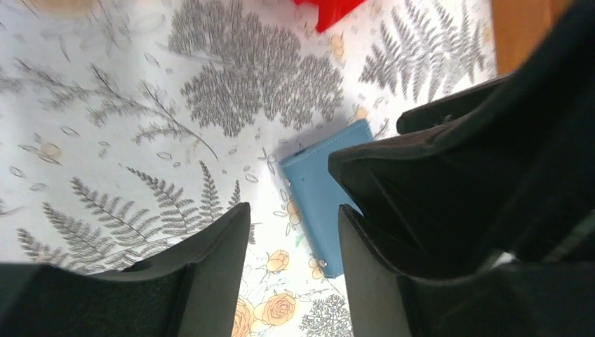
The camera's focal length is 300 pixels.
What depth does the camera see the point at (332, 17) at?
19.1 centimeters, roughly.
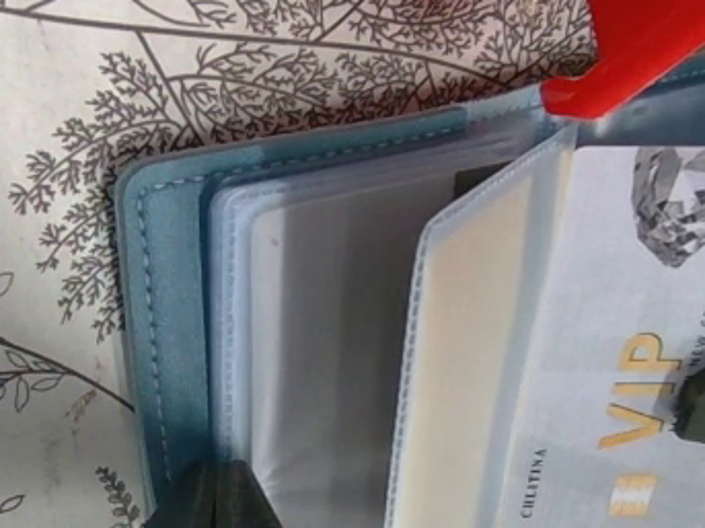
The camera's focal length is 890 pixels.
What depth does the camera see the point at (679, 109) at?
17.6 centimeters, roughly.
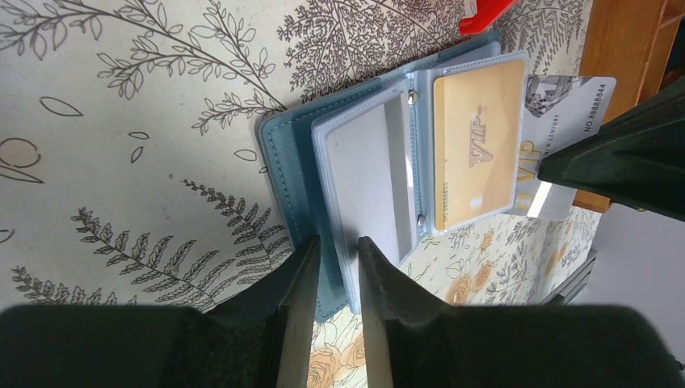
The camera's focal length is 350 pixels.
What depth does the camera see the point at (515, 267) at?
36.2 centimeters, roughly.
